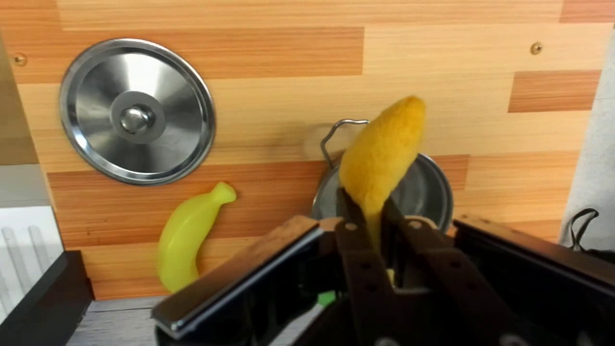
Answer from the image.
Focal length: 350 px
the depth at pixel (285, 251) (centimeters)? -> ~10.3 centimeters
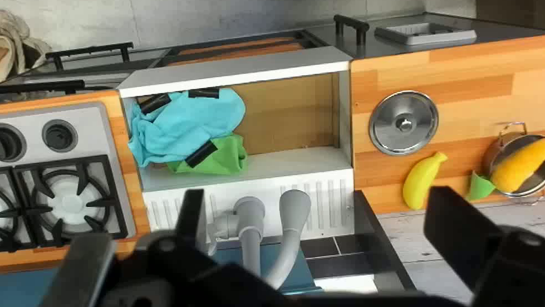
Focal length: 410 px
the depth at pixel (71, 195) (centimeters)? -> ~60.3 centimeters
